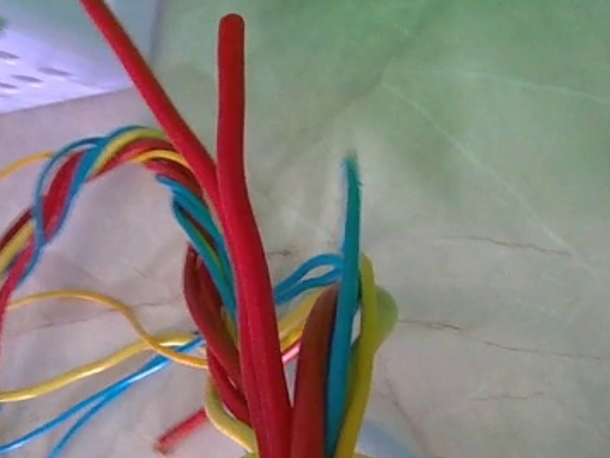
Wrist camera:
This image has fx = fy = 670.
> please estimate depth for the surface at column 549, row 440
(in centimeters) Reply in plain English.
The surface at column 549, row 440 lies at roughly 10.9 centimeters from the camera.
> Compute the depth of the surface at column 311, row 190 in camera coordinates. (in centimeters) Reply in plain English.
From where the picture was taken, the surface at column 311, row 190 is about 15.0 centimeters away.
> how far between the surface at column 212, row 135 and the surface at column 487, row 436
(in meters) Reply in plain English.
The segment joining the surface at column 212, row 135 and the surface at column 487, row 436 has a length of 0.100 meters.
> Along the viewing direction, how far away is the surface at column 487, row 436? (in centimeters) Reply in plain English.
The distance from the camera to the surface at column 487, row 436 is 11.6 centimeters.
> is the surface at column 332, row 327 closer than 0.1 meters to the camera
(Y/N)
Y
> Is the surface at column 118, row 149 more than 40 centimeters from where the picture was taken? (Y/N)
N
